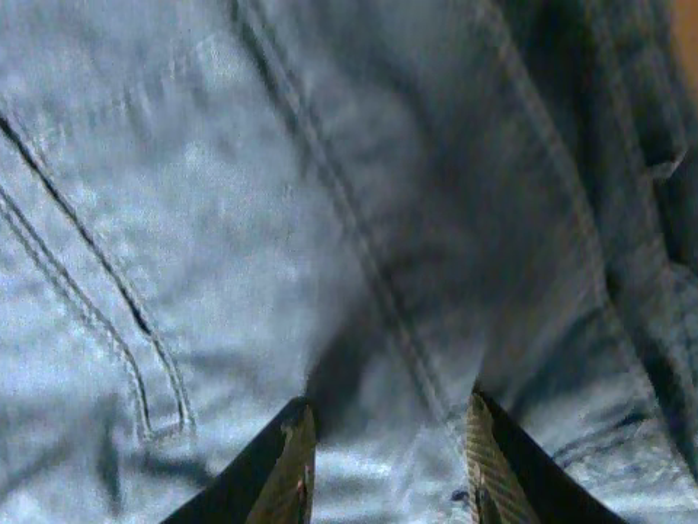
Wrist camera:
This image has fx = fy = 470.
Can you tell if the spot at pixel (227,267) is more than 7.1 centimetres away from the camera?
yes
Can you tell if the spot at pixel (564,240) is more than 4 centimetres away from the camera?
yes
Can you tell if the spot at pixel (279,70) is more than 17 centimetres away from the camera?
no
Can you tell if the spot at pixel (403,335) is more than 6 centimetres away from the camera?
yes
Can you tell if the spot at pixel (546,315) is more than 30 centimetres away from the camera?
no
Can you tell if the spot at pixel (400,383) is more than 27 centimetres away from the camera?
no
